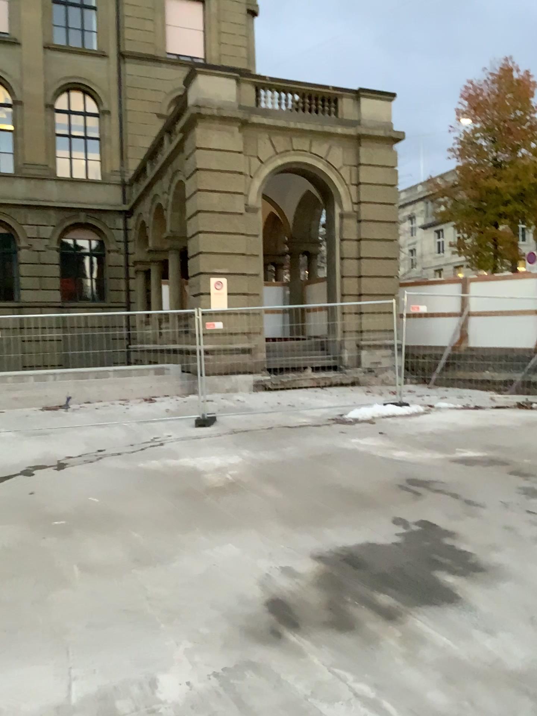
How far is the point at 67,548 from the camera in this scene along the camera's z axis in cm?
430

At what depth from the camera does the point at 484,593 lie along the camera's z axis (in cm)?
333

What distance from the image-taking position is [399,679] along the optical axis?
2557 millimetres

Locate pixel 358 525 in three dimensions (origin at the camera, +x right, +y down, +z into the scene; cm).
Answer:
(69, 134, 454)

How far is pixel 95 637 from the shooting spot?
119 inches

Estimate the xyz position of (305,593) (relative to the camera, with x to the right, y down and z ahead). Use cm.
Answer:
(22, 140, 343)

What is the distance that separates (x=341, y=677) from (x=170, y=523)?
2.43 meters

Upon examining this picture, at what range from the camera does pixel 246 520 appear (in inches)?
188

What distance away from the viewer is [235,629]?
3043 millimetres

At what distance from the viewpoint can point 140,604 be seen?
3.38m

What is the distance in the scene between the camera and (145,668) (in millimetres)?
2721

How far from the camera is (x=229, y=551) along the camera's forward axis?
13.6 feet

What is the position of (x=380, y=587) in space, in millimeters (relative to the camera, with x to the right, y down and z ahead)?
(656, 1376, 3449)

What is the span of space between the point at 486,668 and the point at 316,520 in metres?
2.17
